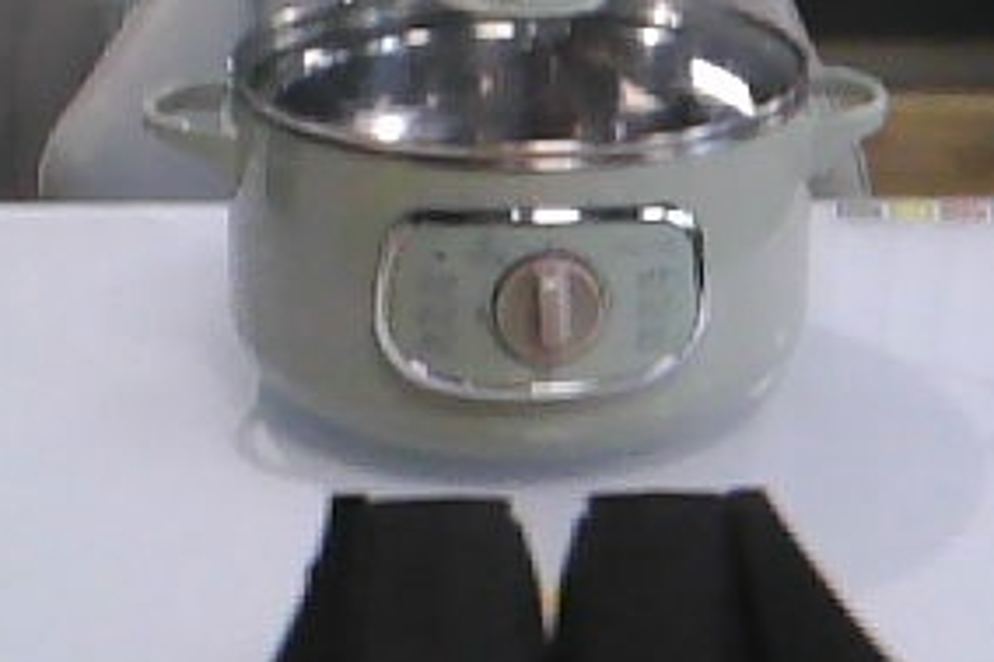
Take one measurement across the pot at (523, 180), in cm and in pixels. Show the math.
True size ≈ 25.0 cm
Edge pixels: (228, 73), (796, 338)
Size in the image = √((796 - 228)² + (338 - 73)²) = 627 px
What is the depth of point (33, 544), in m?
0.625
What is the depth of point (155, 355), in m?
0.763
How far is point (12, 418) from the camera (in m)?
0.709
